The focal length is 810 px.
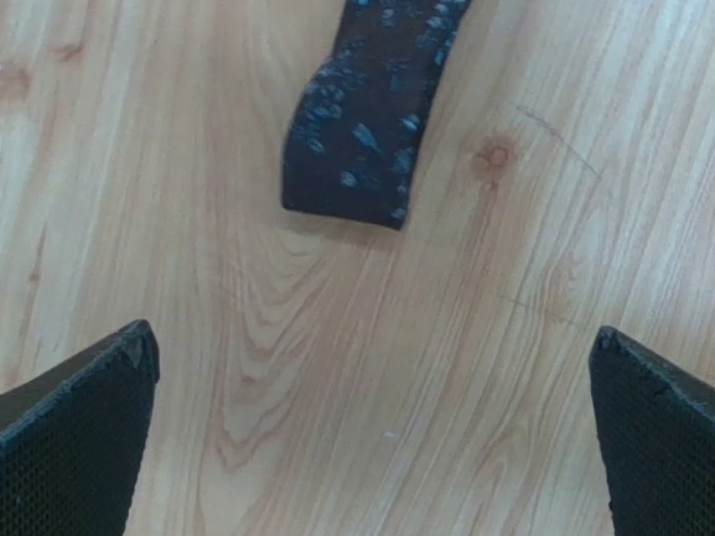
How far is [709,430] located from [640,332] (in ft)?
0.519

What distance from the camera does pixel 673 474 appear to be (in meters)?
0.108

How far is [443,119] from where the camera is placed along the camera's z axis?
24.9 cm

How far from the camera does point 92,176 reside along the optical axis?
0.269 meters

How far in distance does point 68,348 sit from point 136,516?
0.208 feet

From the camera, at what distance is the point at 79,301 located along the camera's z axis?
275 millimetres

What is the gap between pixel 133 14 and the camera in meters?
0.260

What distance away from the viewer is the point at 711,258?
0.796 ft

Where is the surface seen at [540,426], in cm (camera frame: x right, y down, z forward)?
(5.9, 5.1, 25.8)

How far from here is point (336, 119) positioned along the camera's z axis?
0.779 feet

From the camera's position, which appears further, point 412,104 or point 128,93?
point 128,93

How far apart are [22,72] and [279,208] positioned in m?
0.098

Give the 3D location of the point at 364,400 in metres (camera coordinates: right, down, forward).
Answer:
(0.003, 0.043, 0.265)

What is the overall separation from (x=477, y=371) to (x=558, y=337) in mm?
28

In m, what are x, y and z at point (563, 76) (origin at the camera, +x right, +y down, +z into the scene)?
(0.063, -0.059, 0.242)

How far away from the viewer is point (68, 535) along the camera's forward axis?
10.9cm

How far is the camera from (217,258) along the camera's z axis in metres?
0.266

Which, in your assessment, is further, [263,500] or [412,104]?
[263,500]

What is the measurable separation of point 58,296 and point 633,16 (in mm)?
207

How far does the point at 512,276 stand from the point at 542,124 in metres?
0.048

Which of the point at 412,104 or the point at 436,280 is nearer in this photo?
the point at 412,104
